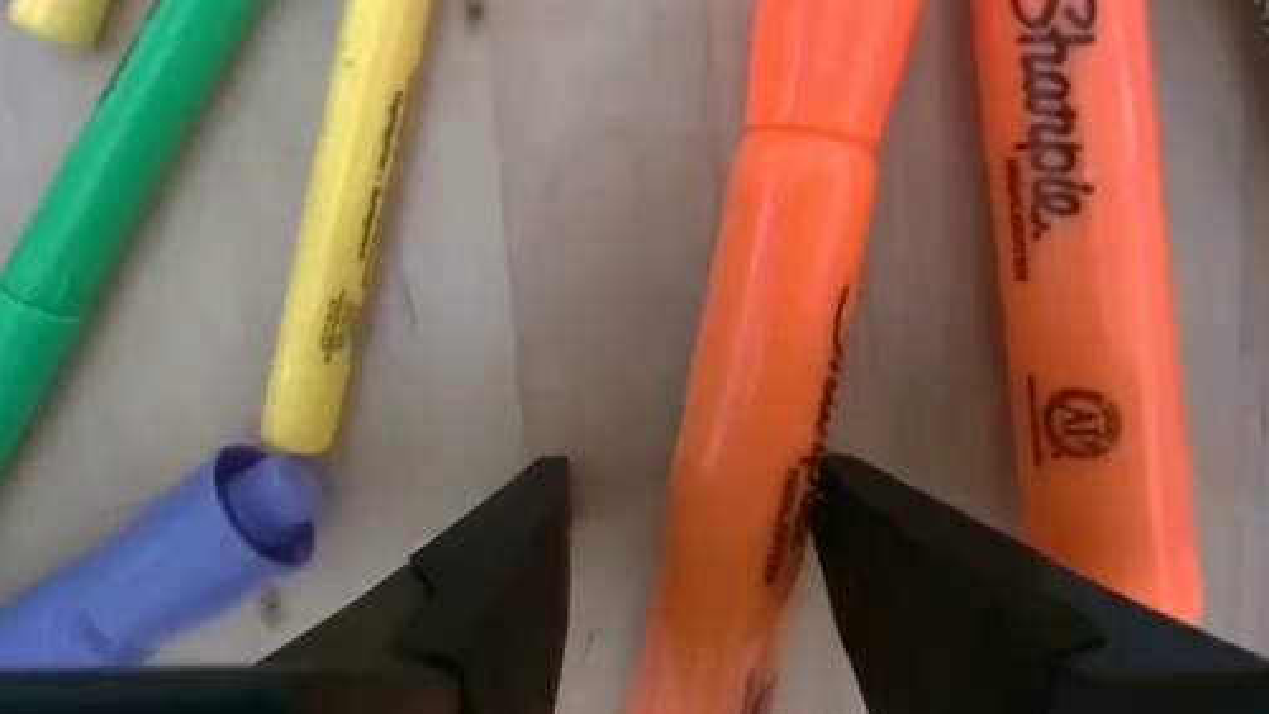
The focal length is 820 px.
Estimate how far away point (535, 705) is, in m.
0.081
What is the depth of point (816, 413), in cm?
8.4
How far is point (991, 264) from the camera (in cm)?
9.2
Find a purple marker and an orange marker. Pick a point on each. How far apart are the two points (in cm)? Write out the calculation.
Purple marker: pixel (138, 588), depth ≈ 9.5 cm
Orange marker: pixel (771, 360), depth ≈ 8.2 cm
Difference in the image plane ≈ 7.6 cm
Depth difference = 9.5 − 8.2 = 1.3 cm
Straight-line distance = √(difference in the image plane² + depth difference²) = √(7.6² + 1.3²) = 7.7 cm
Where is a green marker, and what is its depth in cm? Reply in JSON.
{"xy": [77, 287], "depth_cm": 9.5}
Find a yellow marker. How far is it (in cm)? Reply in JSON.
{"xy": [366, 160], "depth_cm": 8.8}
